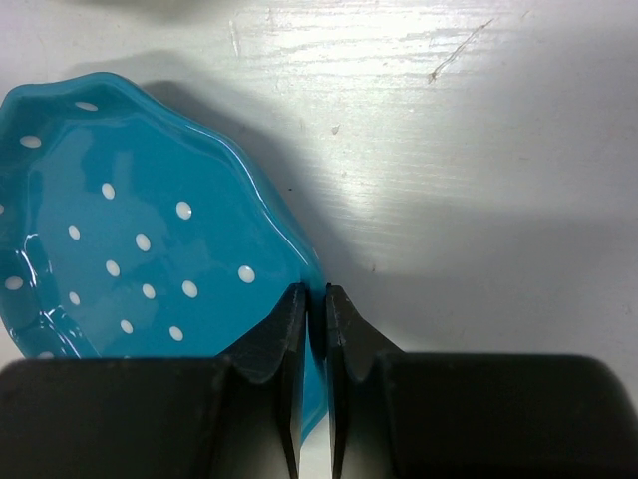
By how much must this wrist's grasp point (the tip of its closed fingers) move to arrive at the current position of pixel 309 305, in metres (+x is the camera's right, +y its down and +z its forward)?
(-0.002, 0.003, -0.011)

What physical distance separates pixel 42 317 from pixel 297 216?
6.65 inches

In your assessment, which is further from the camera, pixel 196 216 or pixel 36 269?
pixel 36 269

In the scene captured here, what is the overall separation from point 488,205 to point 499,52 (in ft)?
0.14

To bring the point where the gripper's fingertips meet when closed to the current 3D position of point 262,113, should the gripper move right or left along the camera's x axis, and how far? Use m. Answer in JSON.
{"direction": "left", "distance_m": 0.019}

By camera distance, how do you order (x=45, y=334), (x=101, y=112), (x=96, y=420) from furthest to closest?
(x=45, y=334), (x=101, y=112), (x=96, y=420)

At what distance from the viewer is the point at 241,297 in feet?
0.53

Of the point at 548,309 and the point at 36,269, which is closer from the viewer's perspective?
the point at 548,309

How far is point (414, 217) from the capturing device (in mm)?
133

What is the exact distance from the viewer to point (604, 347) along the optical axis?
0.12m

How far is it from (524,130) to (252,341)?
9.5cm

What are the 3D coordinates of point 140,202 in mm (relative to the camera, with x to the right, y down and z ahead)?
(-74, -15, 166)

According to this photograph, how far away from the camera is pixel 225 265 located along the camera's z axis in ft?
0.52

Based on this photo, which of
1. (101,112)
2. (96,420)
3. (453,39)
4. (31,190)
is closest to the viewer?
(96,420)

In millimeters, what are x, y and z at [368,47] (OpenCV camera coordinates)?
(16, -58, 120)

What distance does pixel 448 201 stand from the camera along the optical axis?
0.416ft

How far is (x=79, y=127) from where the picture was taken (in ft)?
0.54

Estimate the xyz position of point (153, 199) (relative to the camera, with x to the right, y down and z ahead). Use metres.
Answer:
(-0.067, -0.016, 0.162)

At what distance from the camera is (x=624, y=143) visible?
104 mm

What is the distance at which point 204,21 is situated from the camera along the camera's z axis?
0.14 meters

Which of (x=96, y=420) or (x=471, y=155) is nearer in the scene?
(x=96, y=420)

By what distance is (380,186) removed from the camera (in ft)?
0.44

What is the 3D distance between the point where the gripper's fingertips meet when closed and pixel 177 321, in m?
0.07

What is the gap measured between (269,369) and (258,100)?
10.0 centimetres

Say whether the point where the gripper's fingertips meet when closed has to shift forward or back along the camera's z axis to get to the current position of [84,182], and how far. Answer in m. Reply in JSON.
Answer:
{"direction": "forward", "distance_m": 0.025}

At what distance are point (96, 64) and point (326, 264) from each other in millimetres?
126
